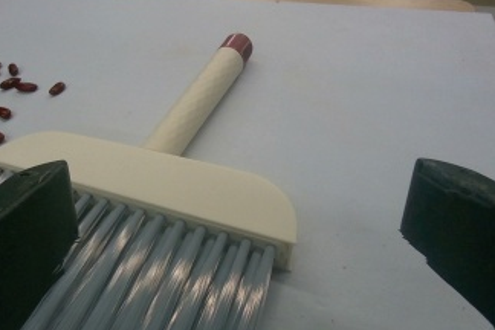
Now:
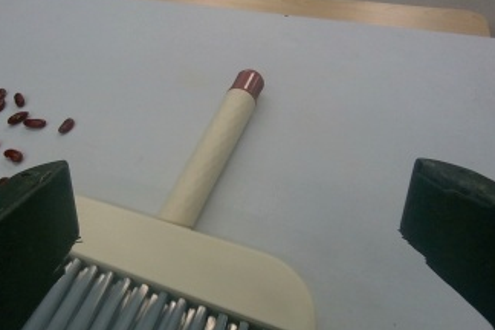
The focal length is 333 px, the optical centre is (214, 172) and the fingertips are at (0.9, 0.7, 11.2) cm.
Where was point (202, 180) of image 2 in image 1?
[187, 120]
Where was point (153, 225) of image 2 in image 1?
[135, 152]
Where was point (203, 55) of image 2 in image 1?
[195, 32]
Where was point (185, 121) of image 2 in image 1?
[175, 82]
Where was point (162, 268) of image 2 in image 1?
[141, 186]
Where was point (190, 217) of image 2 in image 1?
[173, 151]
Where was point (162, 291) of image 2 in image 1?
[138, 208]
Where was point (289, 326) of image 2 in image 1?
[269, 231]
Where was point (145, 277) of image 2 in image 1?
[123, 194]
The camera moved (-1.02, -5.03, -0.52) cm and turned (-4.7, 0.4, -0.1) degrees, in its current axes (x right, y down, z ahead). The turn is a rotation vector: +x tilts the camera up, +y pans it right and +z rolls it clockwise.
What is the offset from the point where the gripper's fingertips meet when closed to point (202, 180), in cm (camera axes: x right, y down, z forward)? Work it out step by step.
In image 1: (187, 120)
Lens distortion: small
With the camera's turn undone = (187, 120) rotated by (4.7, -0.4, 0.1) degrees = (184, 91)
Disparity in y = 91 - 180 = -89 px
Pixels from centre = 91 - 172 = -81 px
Depth = (focal length · move down - pixels from centre · move ahead) / disparity = (333 · (-5.03) - (-81) · (-0.52)) / (-89) = (-1674.99 - 42.12) / (-89) = -1717.11 / (-89) = 19.3 cm
Right of the camera = (x - centre x) · depth / focal length = (202 - 214) · 19.3 / 333 = -0.7 cm
Down from the camera = (y - centre y) · depth / focal length = (180 - 172) · 19.3 / 333 = 0.5 cm
Offset = (right, down, depth) - fingertips = (-0.7, 0.5, 19.3) - (0.9, 0.7, 11.2) = (-1.6, -0.2, 8.1) cm
Between the fingers? no
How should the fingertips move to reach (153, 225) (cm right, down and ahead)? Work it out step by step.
In image 1: (135, 152)
Lens distortion: small
With the camera's turn undone = (135, 152) rotated by (4.7, -0.4, 0.1) degrees = (132, 124)
Disparity in y = 124 - 225 = -101 px
Pixels from centre = 124 - 172 = -48 px
Depth = (focal length · move down - pixels from centre · move ahead) / disparity = (333 · (-5.03) - (-48) · (-0.52)) / (-101) = (-1674.99 - 24.96) / (-101) = -1699.95 / (-101) = 16.8 cm
Right of the camera = (x - centre x) · depth / focal length = (153 - 214) · 16.8 / 333 = -3.1 cm
Down from the camera = (y - centre y) · depth / focal length = (225 - 172) · 16.8 / 333 = 2.7 cm
Offset = (right, down, depth) - fingertips = (-3.1, 2.7, 16.8) - (0.9, 0.7, 11.2) = (-4.0, 2.0, 5.6) cm
Between the fingers? no
